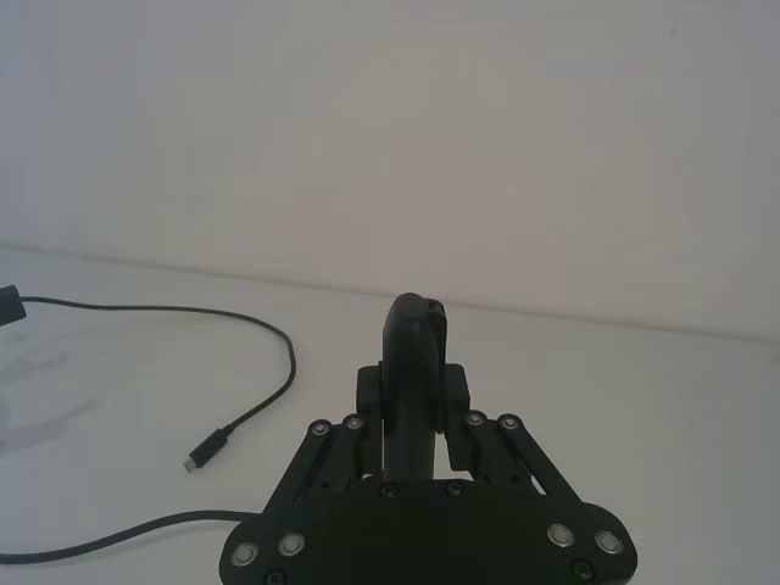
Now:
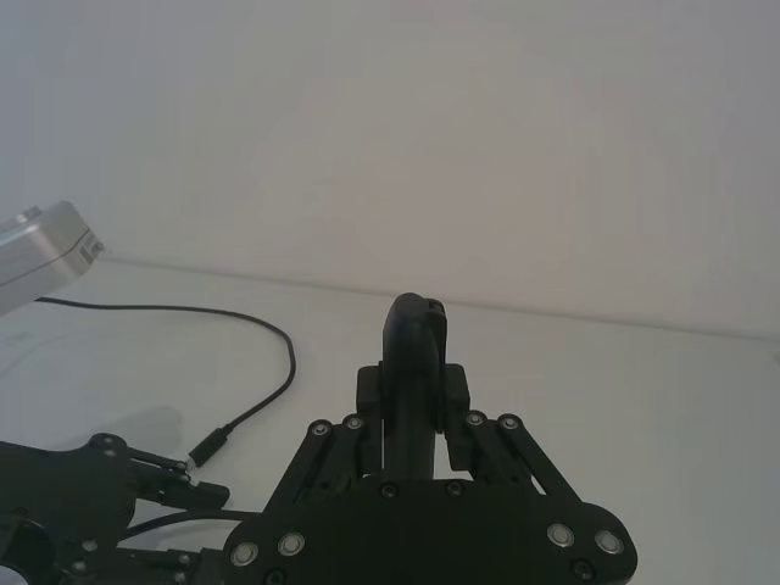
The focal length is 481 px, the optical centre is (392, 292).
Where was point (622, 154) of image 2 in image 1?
[621, 155]
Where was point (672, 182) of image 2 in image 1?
[671, 183]
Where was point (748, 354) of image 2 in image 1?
[748, 354]
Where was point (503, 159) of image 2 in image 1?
[503, 160]
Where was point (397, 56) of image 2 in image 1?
[398, 57]
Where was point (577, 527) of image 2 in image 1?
on the gripper
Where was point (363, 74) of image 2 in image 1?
[364, 76]
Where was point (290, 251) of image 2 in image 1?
[290, 252]
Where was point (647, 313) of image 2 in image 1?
[647, 314]
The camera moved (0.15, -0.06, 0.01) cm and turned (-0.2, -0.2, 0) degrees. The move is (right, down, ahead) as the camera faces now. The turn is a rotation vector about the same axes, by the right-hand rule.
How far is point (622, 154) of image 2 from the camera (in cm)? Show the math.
In image 1: (621, 155)
Lens distortion: small
Without the rotation = (621, 155) rotated by (0.2, 0.2, 0) degrees = (623, 153)
Shift in x = 623 − 622 = 1 px, too small to triangulate
Depth ≈ 47.0 cm
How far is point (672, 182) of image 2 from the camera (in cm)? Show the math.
In image 1: (671, 183)
Lens distortion: small
Without the rotation = (671, 183) rotated by (0.2, 0.2, 0) degrees = (673, 181)
Shift in x = 673 − 672 = 1 px, too small to triangulate
Depth ≈ 47.1 cm
